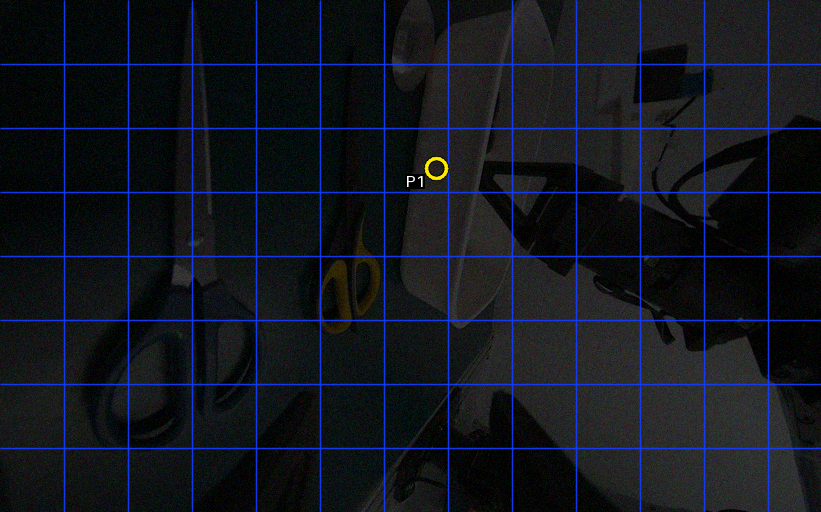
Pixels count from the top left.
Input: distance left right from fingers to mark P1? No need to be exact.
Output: 2 cm to the right
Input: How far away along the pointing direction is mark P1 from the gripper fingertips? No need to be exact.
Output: roughly 16 cm
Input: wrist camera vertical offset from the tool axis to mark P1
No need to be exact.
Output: 4 cm up
